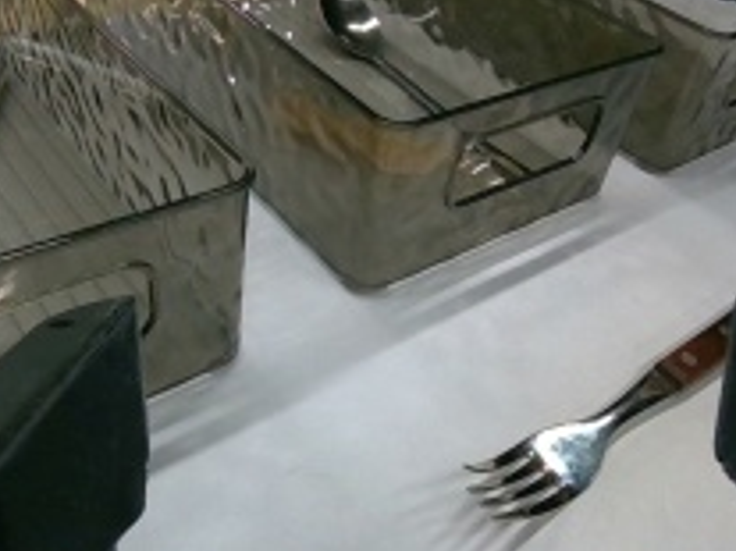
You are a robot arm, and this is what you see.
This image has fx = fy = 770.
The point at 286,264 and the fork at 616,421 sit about 13.6cm from each other.
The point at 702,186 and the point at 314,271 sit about 21.4cm from each other.
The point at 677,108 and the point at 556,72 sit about 6.1cm from each other.
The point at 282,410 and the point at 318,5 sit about 31.9cm from each other.
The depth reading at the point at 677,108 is 37.1cm.
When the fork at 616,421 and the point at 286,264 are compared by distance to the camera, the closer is the fork at 616,421.
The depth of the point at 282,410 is 25.1cm.
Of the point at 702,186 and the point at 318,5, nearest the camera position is the point at 702,186.
